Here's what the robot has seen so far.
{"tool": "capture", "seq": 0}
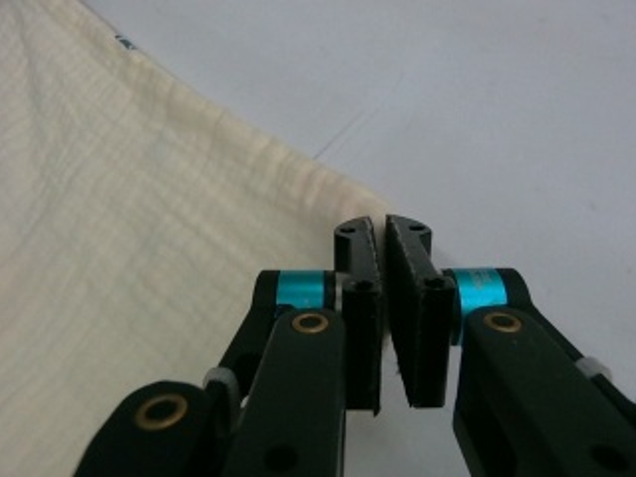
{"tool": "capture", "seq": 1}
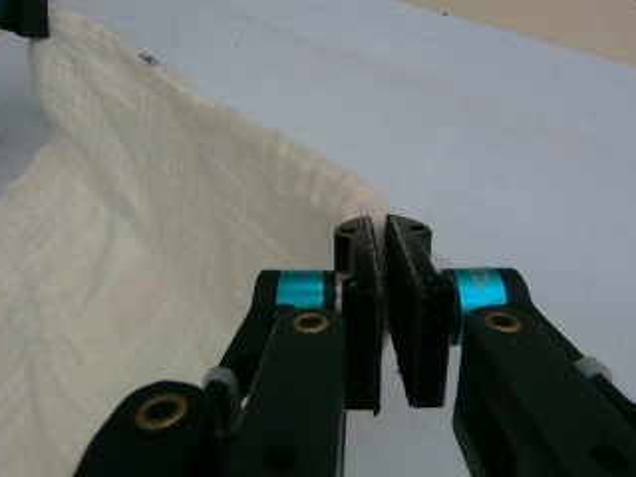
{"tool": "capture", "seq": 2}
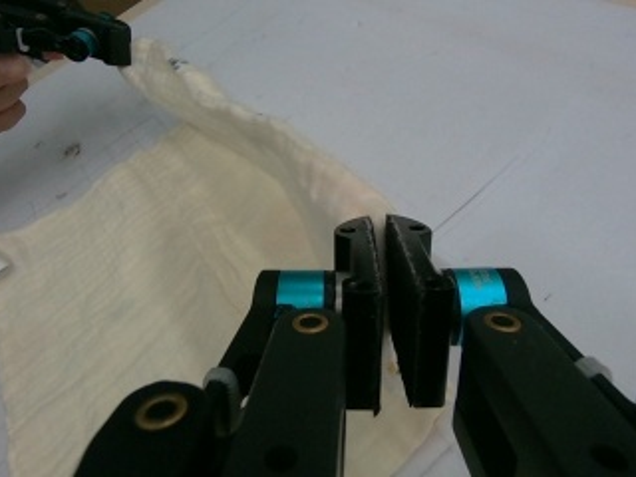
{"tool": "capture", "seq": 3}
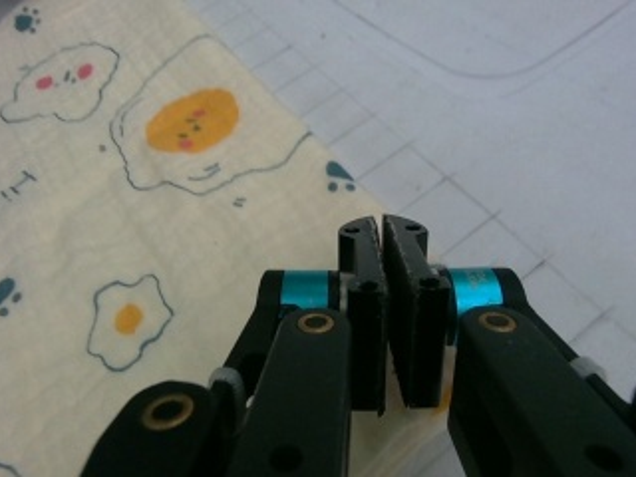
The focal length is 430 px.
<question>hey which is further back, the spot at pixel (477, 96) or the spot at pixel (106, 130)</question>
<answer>The more distant is the spot at pixel (106, 130).</answer>
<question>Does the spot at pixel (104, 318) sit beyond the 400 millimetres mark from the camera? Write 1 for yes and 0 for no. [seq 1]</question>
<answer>0</answer>
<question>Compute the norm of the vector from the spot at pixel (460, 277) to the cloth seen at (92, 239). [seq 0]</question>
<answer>approx 146 millimetres</answer>
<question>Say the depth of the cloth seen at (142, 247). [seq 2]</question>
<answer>276 millimetres from the camera.</answer>
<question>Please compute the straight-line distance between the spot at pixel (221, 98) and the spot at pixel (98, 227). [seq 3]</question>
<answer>I get 70 millimetres.</answer>
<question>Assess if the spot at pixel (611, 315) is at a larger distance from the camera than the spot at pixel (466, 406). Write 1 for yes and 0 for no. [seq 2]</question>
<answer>1</answer>
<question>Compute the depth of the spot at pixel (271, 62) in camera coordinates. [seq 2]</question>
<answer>I'd say 351 millimetres.</answer>
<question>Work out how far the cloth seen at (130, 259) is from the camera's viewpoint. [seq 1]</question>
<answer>About 231 millimetres from the camera.</answer>
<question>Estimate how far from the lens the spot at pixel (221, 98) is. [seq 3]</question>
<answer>I'd estimate 179 millimetres.</answer>
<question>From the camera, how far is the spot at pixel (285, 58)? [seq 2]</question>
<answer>347 millimetres.</answer>
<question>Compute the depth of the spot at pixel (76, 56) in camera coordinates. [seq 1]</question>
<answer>Looks like 259 millimetres.</answer>
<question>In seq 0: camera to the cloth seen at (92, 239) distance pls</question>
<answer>172 millimetres or so.</answer>
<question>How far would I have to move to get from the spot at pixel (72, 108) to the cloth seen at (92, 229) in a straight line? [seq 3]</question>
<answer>Roughly 74 millimetres in a straight line.</answer>
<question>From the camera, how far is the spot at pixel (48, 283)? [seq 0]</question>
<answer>166 millimetres.</answer>
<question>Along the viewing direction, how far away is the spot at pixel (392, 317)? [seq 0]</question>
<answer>Approximately 97 millimetres.</answer>
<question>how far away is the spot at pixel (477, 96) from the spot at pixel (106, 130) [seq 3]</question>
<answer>150 millimetres or so.</answer>
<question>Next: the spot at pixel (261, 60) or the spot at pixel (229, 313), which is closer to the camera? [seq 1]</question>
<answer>the spot at pixel (229, 313)</answer>
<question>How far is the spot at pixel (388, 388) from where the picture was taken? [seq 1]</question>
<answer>About 162 millimetres.</answer>
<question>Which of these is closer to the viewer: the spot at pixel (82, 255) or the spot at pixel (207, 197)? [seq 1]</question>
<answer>Pretty sure it's the spot at pixel (207, 197).</answer>
